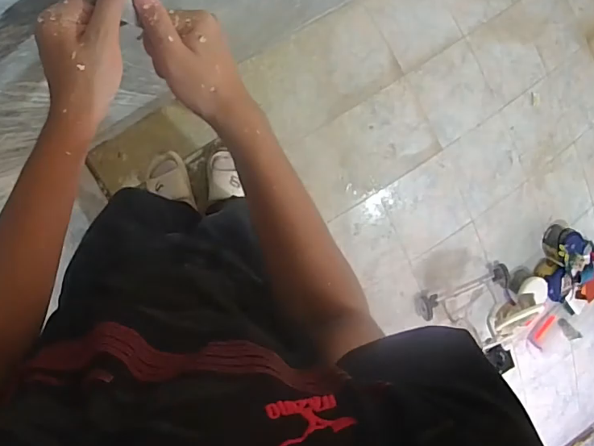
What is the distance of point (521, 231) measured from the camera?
8.091 ft

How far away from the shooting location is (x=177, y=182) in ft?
4.388

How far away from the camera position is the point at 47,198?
349 millimetres

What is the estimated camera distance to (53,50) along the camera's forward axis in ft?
1.083

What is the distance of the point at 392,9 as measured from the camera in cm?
212.6

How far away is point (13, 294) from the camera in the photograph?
0.346 meters

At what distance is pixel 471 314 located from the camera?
2.457 m

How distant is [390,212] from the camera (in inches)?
91.48
